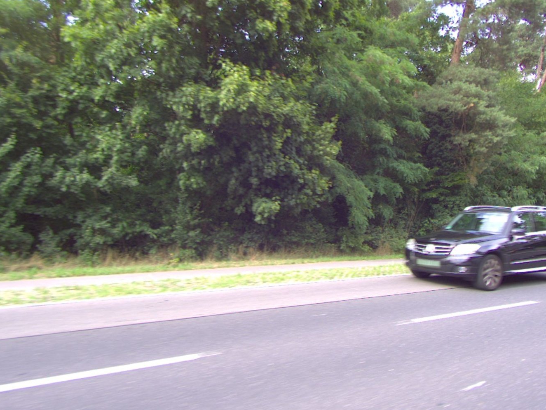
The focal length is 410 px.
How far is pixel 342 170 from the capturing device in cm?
1686

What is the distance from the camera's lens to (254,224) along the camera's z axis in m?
15.1

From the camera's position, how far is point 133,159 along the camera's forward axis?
12.4m

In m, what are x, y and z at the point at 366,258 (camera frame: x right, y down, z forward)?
(3.18, 1.76, 13.78)

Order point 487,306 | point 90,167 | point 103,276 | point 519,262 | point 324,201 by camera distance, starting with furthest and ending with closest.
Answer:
point 324,201
point 90,167
point 103,276
point 519,262
point 487,306

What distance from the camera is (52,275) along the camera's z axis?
9.56 m

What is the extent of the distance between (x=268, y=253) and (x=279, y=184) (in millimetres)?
2629

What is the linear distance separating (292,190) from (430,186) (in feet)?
34.1

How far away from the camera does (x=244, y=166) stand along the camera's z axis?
41.5 feet

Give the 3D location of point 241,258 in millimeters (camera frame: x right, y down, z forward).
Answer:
(-1124, 1796, 14216)

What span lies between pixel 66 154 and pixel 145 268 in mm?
5030

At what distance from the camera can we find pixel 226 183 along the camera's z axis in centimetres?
1288

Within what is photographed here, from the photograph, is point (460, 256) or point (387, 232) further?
point (387, 232)

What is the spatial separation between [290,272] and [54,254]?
23.6 feet

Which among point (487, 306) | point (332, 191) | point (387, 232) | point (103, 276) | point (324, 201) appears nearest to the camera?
point (487, 306)

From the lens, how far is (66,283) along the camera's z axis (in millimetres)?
7898

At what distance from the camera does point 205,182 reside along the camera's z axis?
1315 centimetres

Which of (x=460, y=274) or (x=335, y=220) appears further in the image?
(x=335, y=220)

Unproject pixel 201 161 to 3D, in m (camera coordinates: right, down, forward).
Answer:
(-2.15, -1.25, 12.23)

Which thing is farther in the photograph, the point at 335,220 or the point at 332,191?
the point at 335,220

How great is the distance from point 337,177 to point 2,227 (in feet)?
34.9

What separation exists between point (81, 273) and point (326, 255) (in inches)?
305

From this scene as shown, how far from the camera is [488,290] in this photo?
25.9 ft
